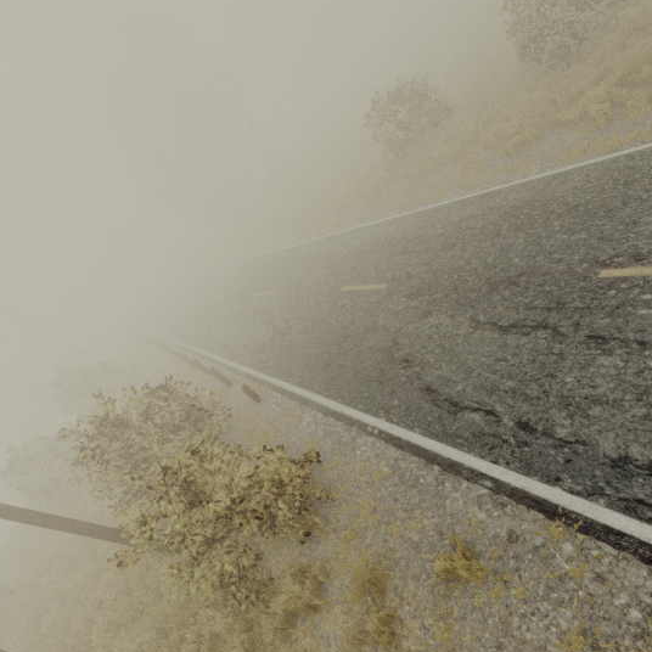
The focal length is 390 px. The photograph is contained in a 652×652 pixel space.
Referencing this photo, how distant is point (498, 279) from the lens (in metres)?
7.89

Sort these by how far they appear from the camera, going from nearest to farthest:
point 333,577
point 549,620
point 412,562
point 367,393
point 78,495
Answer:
point 549,620 < point 412,562 < point 333,577 < point 367,393 < point 78,495

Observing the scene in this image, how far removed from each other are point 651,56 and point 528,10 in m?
4.77

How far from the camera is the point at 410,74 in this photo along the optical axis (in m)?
30.2

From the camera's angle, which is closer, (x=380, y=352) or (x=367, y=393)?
(x=367, y=393)

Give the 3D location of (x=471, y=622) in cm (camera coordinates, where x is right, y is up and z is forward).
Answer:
(171, -350, 445)

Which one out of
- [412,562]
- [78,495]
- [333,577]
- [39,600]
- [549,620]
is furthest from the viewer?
[78,495]

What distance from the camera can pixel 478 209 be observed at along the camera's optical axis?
10.4 m

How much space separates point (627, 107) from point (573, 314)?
6.53 m

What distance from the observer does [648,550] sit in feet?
12.6

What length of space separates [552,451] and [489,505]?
1.10 m

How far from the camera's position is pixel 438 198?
42.9 ft

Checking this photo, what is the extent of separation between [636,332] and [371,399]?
177 inches

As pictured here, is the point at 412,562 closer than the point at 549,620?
No

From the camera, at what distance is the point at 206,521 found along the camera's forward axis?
6.15 meters

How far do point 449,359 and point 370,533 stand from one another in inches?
132

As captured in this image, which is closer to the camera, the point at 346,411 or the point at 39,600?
the point at 346,411

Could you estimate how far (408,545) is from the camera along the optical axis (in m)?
5.59

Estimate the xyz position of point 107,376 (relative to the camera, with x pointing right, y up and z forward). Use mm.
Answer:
(-13081, -3065, 22984)

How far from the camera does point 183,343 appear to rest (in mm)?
22396

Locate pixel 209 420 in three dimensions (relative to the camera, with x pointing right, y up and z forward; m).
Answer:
(-3.24, -2.65, 10.68)
